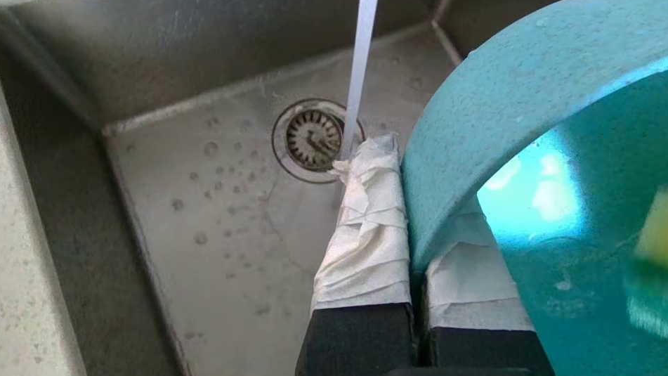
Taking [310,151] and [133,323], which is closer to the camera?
[133,323]

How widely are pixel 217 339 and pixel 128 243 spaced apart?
0.139 meters

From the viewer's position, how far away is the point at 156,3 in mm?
422

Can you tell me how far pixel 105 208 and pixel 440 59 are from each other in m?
0.464

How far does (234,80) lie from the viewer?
1.917 ft

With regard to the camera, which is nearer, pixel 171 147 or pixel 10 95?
pixel 10 95

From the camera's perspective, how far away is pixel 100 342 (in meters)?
0.328

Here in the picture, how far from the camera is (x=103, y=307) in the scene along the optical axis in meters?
0.361

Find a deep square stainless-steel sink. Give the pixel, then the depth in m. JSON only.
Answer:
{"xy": [201, 208], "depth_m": 0.541}

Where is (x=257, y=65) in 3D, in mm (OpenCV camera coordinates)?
(-96, -155, 577)

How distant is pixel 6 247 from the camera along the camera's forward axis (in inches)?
11.58

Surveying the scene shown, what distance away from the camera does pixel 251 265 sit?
52.5 cm

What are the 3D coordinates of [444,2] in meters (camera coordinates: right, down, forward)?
(0.153, -0.256, 0.613)

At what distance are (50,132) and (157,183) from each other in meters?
0.158

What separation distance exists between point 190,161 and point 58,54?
178 millimetres

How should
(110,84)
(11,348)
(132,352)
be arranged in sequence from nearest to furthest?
(11,348) < (132,352) < (110,84)

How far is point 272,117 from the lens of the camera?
59.0 centimetres

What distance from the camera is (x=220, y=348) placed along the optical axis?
0.491m
